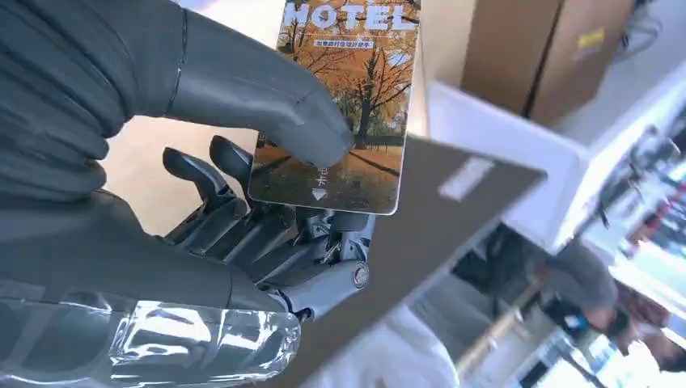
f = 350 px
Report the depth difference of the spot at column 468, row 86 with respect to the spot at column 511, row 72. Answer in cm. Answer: 8 cm
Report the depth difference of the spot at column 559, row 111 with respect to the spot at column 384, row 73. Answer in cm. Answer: 39 cm
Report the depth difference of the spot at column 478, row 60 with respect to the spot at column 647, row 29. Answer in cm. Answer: -8 cm
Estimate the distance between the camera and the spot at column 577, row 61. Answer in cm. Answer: 46 cm
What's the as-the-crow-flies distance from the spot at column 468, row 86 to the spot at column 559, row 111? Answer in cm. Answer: 14 cm
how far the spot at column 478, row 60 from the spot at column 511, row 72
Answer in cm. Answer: 6 cm
